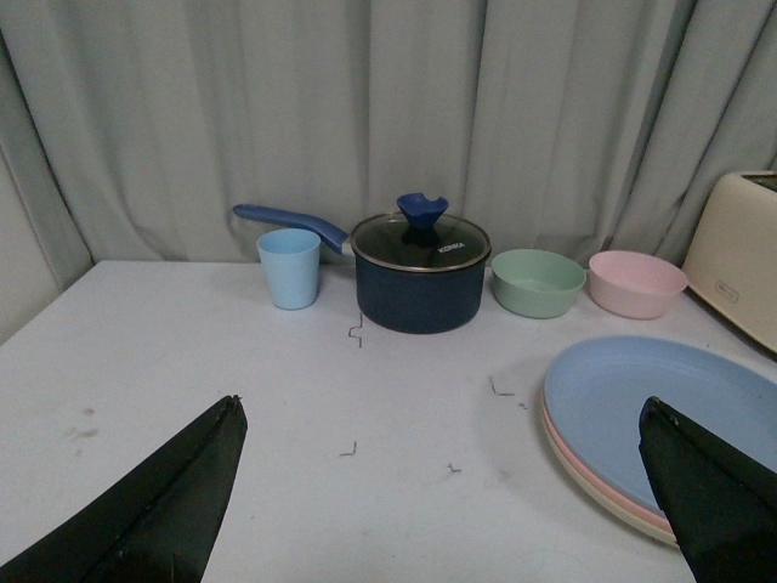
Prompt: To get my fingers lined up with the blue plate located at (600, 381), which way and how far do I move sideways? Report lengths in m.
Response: Something like 0.202 m right.

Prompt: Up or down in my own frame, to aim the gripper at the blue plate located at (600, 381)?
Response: Go down.

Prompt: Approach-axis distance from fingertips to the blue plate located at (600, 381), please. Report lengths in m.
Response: About 0.295 m along the axis.

